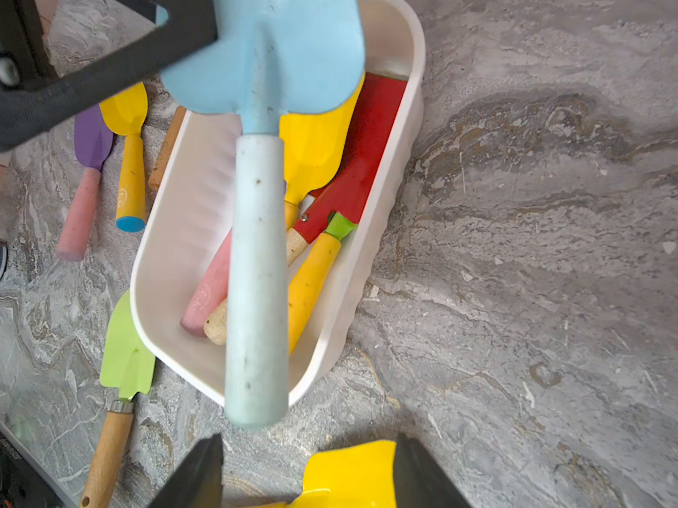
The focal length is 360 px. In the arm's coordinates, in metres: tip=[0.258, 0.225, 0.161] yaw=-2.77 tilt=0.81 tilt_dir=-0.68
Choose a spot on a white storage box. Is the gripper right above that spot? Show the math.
White storage box: at (190, 219)
Where the gripper would land: (424, 390)
Gap right in the picture ≈ -0.162 m
Gap up in the picture ≈ 0.114 m
Picture right, in the arm's axes = (cos(yaw), sin(yaw)) = (cos(-2.77), sin(-2.77)) = (-0.932, -0.363)
Picture up, in the arm's axes = (-sin(yaw), cos(yaw)) = (0.363, -0.932)
Move = gap right · picture right + gap up · picture up = -0.162 · (-0.932, -0.363) + 0.114 · (0.363, -0.932) = (0.192, -0.047) m
Goal = tip + move = (0.258, 0.225) + (0.192, -0.047) = (0.450, 0.178) m
Distance to move = √(0.192² + (-0.047)²) = 0.198 m
Lined up (within 0.02 m)? 0.198 ≥ 0.02, so no
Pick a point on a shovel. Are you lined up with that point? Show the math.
Shovel: at (283, 61)
Where the gripper would land: (424, 390)
Gap right in the picture ≈ -0.013 m
Gap up in the picture ≈ 0.119 m
Picture right, in the arm's axes = (cos(yaw), sin(yaw)) = (cos(-2.77), sin(-2.77)) = (-0.932, -0.363)
Picture up, in the arm's axes = (-sin(yaw), cos(yaw)) = (0.363, -0.932)
Move = gap right · picture right + gap up · picture up = -0.013 · (-0.932, -0.363) + 0.119 · (0.363, -0.932) = (0.055, -0.106) m
Goal = tip + move = (0.258, 0.225) + (0.055, -0.106) = (0.313, 0.119) m
Distance to move = √(0.055² + (-0.106)²) = 0.119 m
Lined up (within 0.02 m)? 0.119 ≥ 0.02, so no
